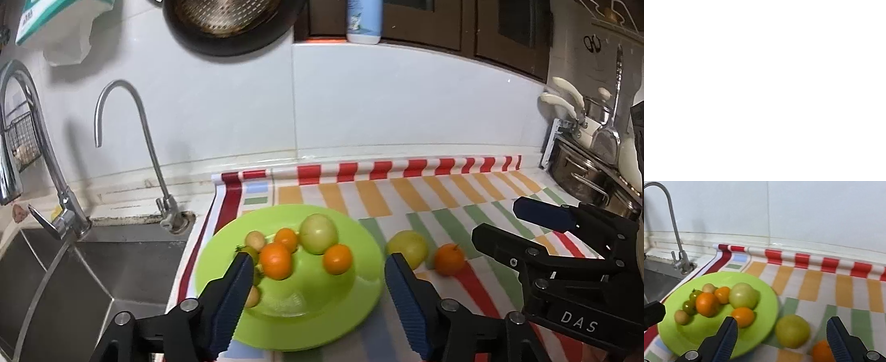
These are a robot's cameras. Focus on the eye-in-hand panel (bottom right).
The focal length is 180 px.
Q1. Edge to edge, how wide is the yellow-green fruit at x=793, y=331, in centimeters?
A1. 4.9

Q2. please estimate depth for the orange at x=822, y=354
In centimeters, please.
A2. 21.3

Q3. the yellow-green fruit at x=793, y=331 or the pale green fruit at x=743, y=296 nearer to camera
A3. yellow-green fruit

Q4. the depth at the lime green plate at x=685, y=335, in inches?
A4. 10.0

